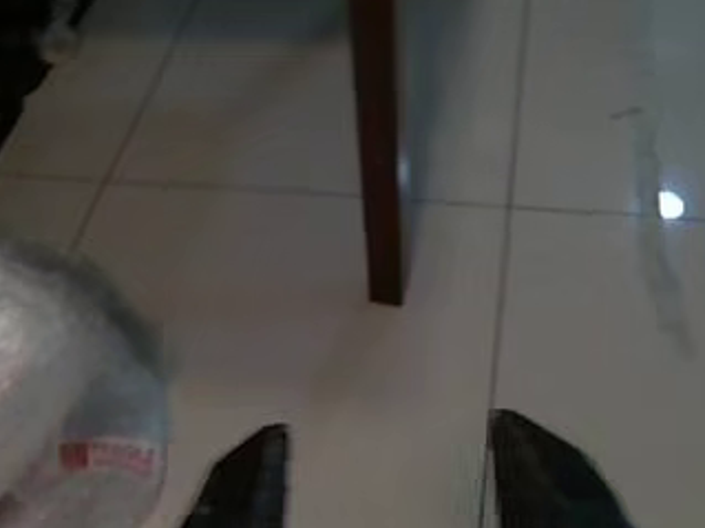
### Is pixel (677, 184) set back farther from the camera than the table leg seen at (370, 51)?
yes

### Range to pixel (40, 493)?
around 788 mm

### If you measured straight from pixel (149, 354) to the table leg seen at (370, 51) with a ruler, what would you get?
around 426 mm

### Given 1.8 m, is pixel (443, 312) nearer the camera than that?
yes

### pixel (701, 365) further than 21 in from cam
yes

